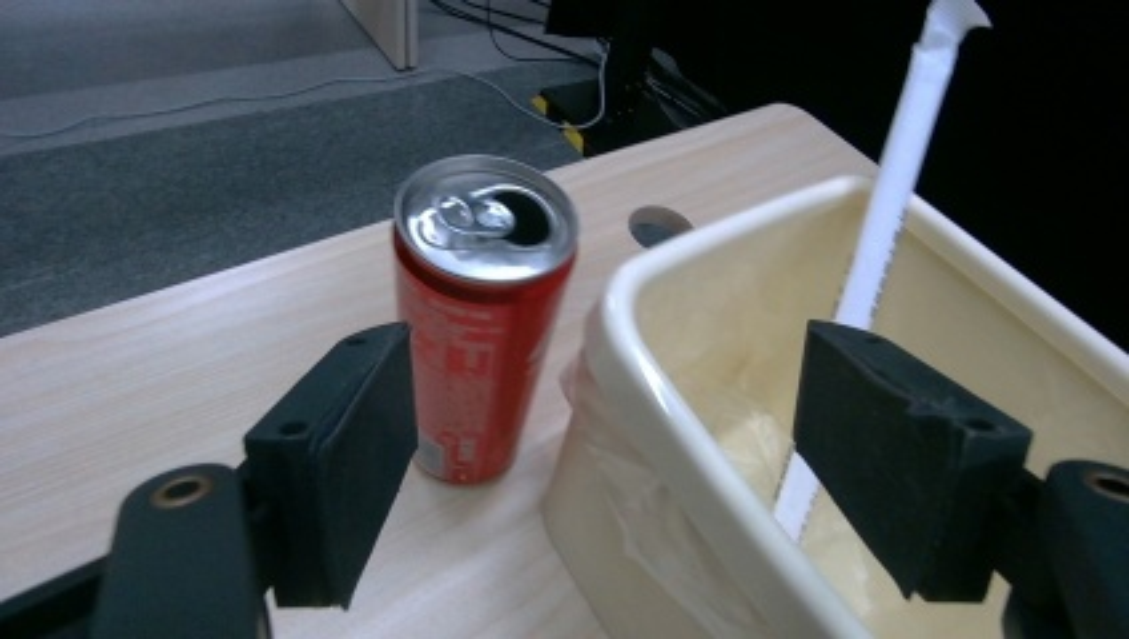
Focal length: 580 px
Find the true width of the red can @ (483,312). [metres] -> 0.048 metres
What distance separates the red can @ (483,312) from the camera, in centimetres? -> 16.6 centimetres
